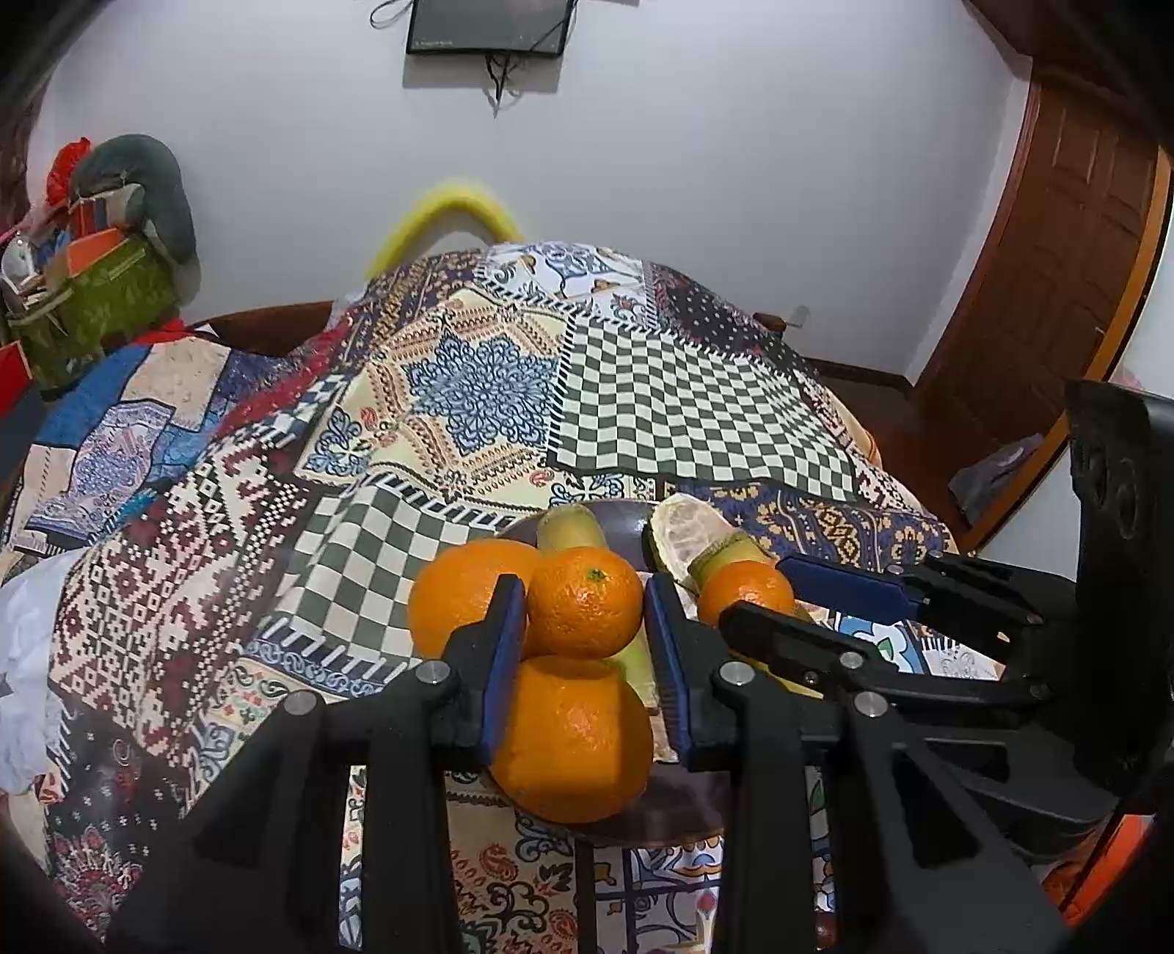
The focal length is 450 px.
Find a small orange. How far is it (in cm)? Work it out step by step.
Pixel: (585, 597)
Opposite edges: (583, 657), (586, 546)
Size in the image = √((586 − 583)² + (657 − 546)²) = 111 px
Actual size ≈ 3.0 cm
Distance = focal length × actual size / size in the image = 450 × 3.0 / 111 = 12.2 cm
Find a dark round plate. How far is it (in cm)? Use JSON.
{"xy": [682, 806], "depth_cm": 14.5}
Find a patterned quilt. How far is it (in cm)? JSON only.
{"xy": [486, 389], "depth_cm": 34.4}
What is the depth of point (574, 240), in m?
1.226
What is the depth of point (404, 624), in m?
0.196
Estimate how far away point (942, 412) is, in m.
1.631
